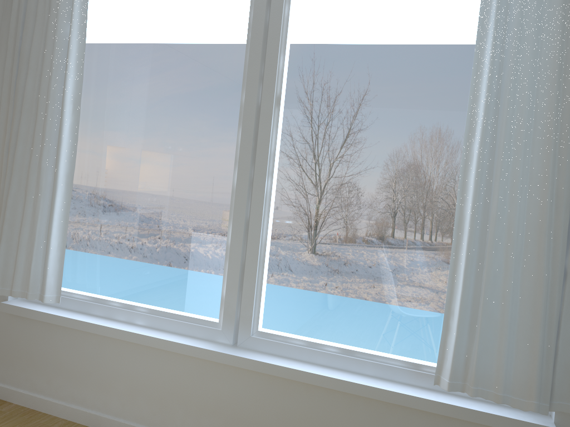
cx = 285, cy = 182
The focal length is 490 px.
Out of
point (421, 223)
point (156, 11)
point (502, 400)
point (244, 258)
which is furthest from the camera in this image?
point (156, 11)

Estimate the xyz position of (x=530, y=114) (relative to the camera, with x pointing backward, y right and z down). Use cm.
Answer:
(-186, 93, -26)

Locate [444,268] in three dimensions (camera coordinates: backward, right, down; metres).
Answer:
(-2.11, 0.68, 0.37)

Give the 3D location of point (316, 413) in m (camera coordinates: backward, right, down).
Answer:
(-2.17, 0.14, 1.02)

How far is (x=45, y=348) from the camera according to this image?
8.71 ft

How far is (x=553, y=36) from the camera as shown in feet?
6.05

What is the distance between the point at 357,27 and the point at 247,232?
110cm

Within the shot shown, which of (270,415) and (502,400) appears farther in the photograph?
(270,415)

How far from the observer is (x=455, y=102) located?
2115mm

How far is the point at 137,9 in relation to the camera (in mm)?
2647

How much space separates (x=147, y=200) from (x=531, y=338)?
73.6 inches

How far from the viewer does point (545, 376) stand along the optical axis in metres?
1.77

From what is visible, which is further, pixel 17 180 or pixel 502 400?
pixel 17 180

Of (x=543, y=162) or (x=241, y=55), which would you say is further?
(x=241, y=55)

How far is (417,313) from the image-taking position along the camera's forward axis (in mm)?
2138

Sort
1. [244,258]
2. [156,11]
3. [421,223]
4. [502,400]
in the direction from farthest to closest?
[156,11], [244,258], [421,223], [502,400]

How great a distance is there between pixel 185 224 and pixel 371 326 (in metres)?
1.04

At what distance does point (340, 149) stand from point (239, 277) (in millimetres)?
783

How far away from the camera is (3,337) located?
2.75m

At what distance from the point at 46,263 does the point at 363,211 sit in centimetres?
164

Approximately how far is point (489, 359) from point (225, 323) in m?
1.18

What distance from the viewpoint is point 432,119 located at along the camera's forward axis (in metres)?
2.14

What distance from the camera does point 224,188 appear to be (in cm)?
245
